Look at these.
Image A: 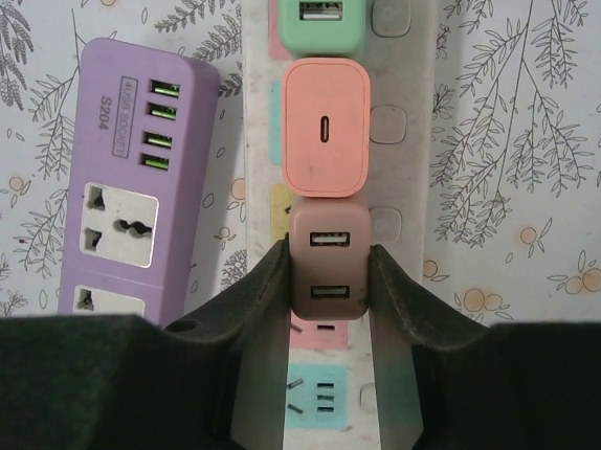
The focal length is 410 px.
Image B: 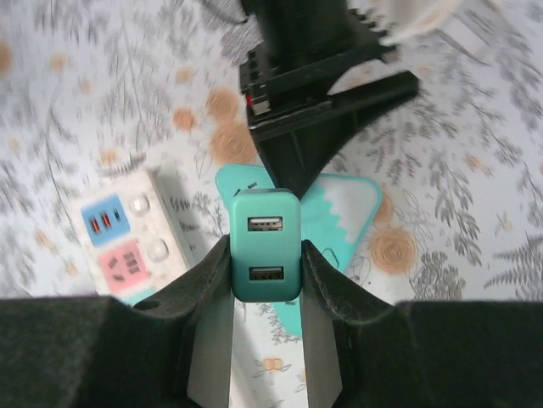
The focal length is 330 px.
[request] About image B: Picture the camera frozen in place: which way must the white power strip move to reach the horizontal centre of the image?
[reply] Right.
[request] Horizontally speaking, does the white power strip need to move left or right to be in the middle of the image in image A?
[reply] Left.
